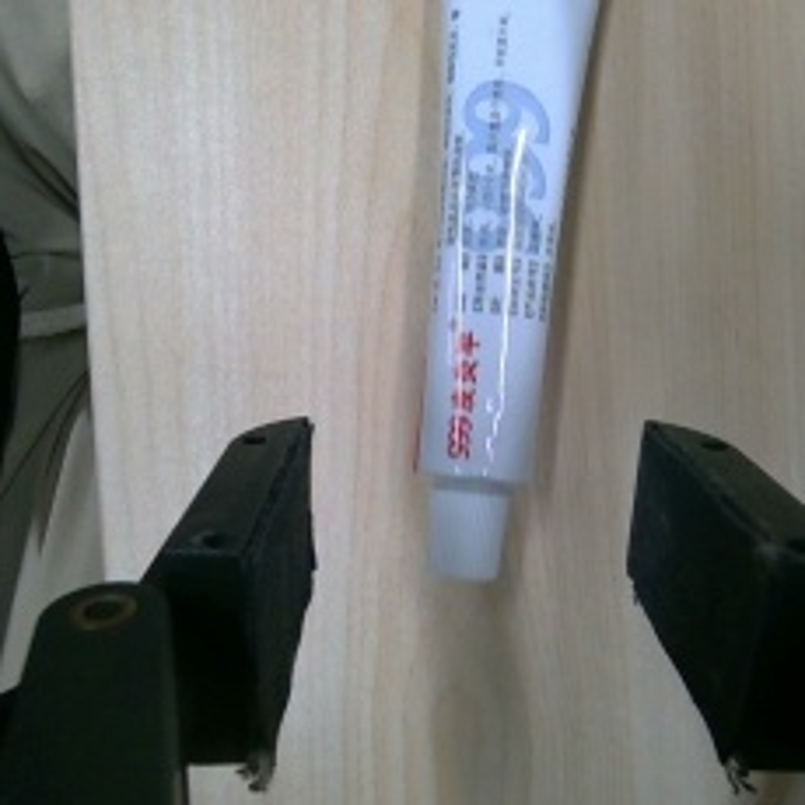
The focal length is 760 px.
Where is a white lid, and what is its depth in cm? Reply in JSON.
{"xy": [467, 502], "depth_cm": 13.5}
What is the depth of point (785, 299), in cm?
14.8
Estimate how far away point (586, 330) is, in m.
0.151
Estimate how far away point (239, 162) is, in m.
0.155
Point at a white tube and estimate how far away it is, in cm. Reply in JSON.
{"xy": [516, 43], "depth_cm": 13.9}
